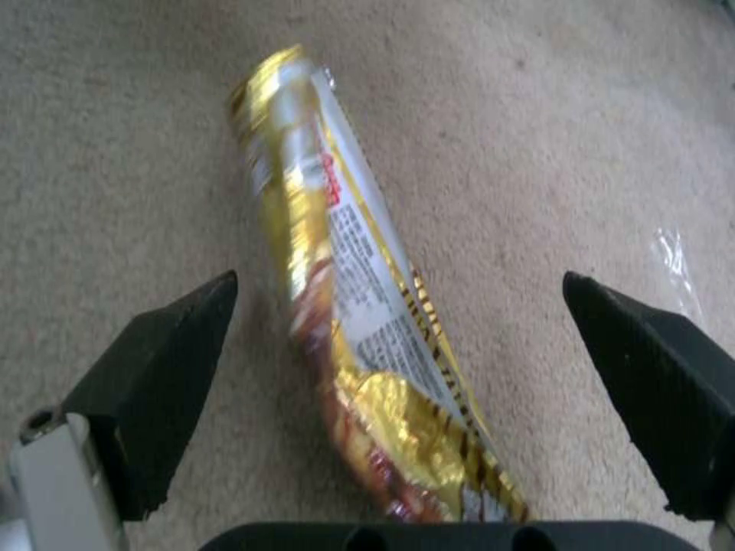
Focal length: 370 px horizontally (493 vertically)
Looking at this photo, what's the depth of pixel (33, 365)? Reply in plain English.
Depth: 12 cm.
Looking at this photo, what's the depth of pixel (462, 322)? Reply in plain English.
Depth: 19 cm.
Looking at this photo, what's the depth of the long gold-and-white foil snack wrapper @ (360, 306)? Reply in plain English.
Depth: 15 cm.
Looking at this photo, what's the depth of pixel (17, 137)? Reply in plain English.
Depth: 14 cm.
